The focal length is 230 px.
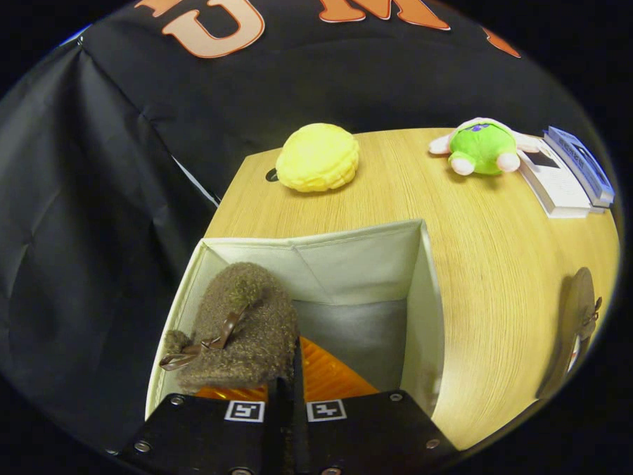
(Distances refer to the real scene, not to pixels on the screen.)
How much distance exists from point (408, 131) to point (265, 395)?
2.040 feet

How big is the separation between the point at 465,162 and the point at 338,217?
0.257 m

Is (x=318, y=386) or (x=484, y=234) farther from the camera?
(x=484, y=234)

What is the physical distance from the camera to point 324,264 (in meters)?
0.185

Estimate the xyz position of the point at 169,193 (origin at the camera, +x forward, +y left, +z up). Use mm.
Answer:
(706, 531, 194)

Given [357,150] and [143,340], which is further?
[143,340]

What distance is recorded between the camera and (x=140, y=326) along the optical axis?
0.567 m

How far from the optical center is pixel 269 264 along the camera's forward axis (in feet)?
0.653

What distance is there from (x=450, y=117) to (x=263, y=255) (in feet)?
2.239

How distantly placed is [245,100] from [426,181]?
0.590m

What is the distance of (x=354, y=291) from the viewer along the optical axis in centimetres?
22.6

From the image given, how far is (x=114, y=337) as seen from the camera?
0.460 meters

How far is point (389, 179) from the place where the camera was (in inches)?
16.02

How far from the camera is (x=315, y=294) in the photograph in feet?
0.793

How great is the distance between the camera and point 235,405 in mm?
57

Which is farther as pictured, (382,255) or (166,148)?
(166,148)

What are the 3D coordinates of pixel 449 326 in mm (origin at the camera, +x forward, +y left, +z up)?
(233, -170, -123)

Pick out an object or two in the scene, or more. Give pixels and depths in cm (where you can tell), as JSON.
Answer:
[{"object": "green plush toy", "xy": [482, 148]}, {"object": "yellow round plush", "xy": [318, 157], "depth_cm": 36.5}, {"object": "brown fuzzy shoe", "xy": [245, 326]}, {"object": "white fabric storage box", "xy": [424, 313]}]
